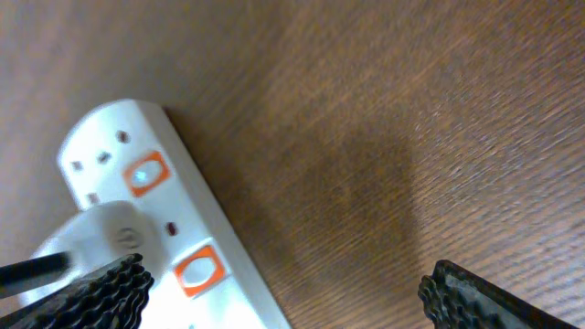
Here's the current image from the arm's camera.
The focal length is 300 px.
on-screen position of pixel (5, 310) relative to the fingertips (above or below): Below.
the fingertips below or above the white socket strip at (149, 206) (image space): Below.
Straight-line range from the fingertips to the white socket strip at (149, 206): 0.08 m.
